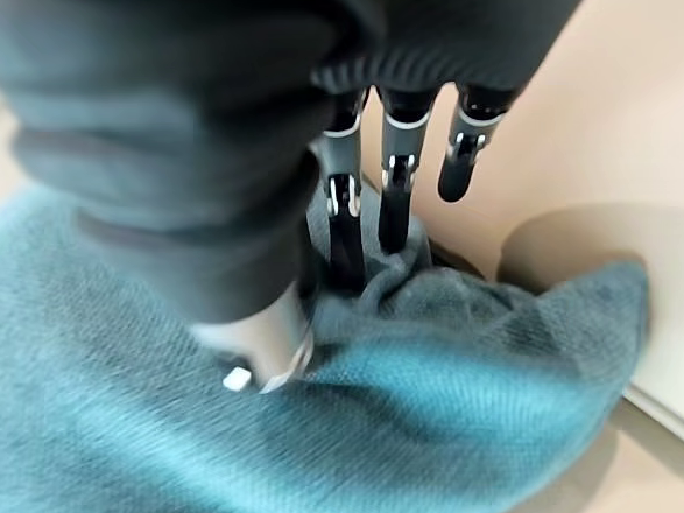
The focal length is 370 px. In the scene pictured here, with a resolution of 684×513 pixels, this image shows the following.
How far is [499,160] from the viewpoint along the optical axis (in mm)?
205

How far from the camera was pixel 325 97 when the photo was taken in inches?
2.47

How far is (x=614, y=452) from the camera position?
0.149 metres

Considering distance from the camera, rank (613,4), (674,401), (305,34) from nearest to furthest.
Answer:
1. (305,34)
2. (674,401)
3. (613,4)

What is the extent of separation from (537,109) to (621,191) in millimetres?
60

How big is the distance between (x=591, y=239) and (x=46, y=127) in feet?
0.611

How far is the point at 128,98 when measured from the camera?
44mm

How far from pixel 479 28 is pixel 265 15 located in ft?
0.123

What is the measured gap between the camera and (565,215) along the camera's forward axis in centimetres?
17.2

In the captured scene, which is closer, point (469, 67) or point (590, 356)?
point (469, 67)

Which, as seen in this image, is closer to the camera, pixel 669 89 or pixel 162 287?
pixel 162 287

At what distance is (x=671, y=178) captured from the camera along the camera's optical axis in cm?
14.3

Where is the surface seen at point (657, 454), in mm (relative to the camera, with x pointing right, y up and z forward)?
(121, -76, 142)

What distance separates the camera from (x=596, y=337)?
133mm

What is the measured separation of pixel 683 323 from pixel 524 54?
0.419 feet

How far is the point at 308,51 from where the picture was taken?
0.053 m

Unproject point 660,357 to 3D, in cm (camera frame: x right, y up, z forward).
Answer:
(12.2, -3.9, 14.6)

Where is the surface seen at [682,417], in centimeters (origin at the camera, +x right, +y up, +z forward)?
(13.0, -6.2, 14.3)

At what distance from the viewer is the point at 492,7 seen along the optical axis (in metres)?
0.063

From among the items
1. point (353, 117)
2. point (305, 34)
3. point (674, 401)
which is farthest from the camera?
point (674, 401)

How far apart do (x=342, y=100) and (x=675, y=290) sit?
5.54 inches

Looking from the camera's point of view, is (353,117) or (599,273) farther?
(599,273)
